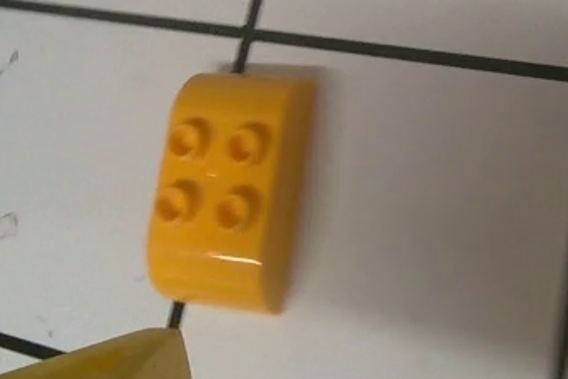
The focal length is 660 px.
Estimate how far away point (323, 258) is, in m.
0.17
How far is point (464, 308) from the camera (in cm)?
16.0
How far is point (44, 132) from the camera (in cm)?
20.0
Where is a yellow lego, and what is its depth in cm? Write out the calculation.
Location: (233, 165)
Opposite edges: (211, 303), (245, 75)
Size in the image = √((245 − 211)² + (303 − 75)²) = 231 px
Real size ≈ 5.8 cm
Distance = focal length × real size ÷ size in the image = 660 × 5.8 ÷ 231 = 16.6 cm
